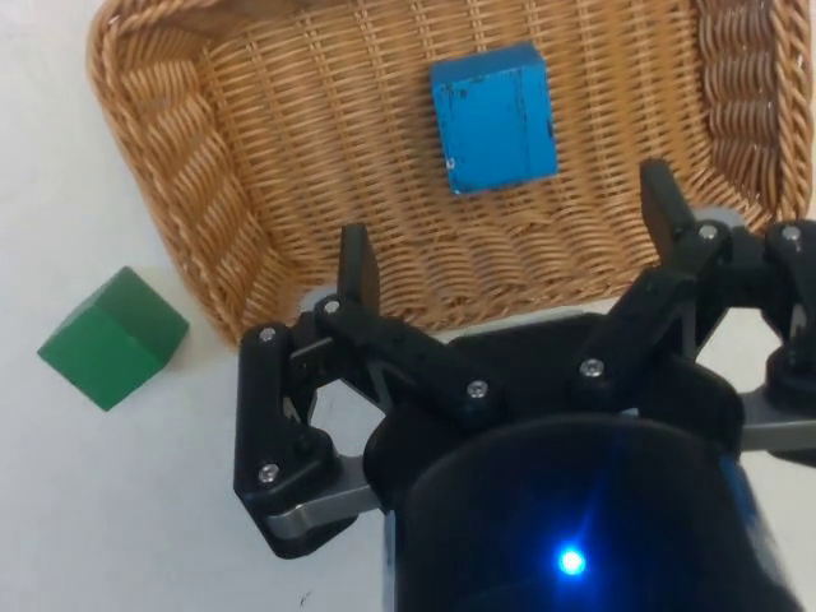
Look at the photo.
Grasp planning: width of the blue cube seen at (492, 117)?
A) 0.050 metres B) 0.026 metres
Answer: A) 0.050 metres
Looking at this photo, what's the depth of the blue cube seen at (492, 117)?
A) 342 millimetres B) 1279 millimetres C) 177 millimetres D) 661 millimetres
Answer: A) 342 millimetres
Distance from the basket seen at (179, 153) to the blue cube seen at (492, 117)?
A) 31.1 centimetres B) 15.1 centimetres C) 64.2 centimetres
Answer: B) 15.1 centimetres
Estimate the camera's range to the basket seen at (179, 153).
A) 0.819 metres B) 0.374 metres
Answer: B) 0.374 metres
